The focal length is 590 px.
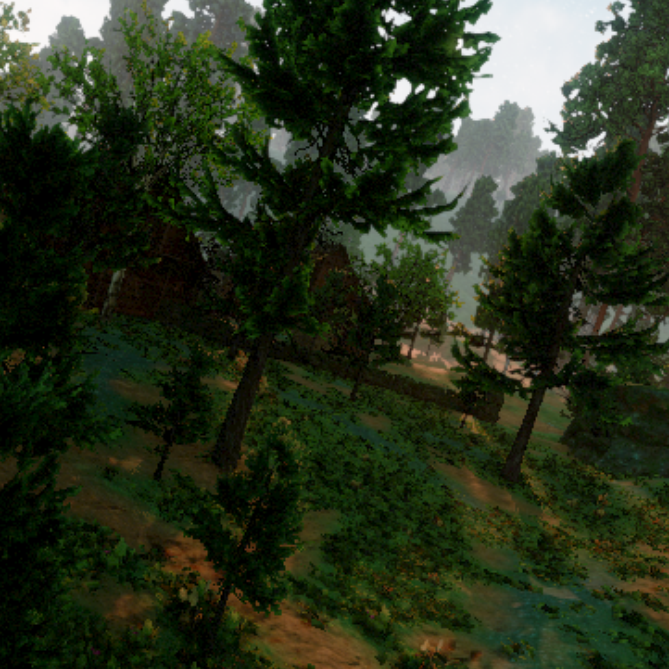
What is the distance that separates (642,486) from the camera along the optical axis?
29.1 m

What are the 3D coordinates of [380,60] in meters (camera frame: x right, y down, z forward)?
(1.10, -6.71, 14.04)

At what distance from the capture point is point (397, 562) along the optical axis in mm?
16910

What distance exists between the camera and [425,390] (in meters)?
39.2

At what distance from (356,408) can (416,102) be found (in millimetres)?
15249

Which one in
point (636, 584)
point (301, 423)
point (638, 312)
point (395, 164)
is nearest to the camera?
point (395, 164)

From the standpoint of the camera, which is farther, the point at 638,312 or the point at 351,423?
the point at 638,312

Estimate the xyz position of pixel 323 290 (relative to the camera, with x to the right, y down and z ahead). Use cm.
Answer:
(-93, -319, 4092)

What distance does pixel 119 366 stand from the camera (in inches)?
823

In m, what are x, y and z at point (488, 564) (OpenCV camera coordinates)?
(4.30, 6.54, 18.96)

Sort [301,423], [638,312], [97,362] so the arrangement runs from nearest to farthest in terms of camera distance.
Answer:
[97,362] < [301,423] < [638,312]

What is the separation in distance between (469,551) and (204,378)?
36.9ft

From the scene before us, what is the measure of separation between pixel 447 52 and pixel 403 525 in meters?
14.0

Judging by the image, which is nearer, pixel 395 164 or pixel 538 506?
pixel 395 164

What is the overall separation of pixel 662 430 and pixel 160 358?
25.4 metres

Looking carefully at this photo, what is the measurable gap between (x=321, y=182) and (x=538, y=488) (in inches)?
680

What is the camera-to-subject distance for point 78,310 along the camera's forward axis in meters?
7.75

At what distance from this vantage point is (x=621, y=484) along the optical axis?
29.2 m

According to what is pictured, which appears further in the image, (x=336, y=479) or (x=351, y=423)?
(x=351, y=423)

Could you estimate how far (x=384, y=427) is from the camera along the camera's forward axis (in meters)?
27.3

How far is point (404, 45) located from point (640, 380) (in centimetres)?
3013

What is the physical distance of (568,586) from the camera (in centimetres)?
1823

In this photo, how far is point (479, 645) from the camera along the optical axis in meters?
13.9
